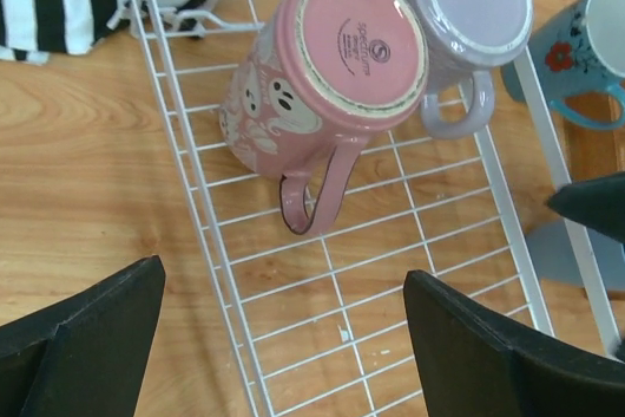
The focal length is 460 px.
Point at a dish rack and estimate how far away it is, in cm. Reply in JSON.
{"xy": [313, 306], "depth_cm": 36.8}
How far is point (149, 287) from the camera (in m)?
0.135
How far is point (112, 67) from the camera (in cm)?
33.7
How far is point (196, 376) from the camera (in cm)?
32.9
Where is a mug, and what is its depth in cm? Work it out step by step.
Pixel: (330, 76)
Edge pixels: (253, 45), (375, 134)
Apparent size = sqrt((375 - 253)^2 + (134 - 45)^2) = 151 px
True size: about 7.6 cm
Depth = focal length * true size / apparent size = 460 * 7.6 / 151 = 23.2 cm
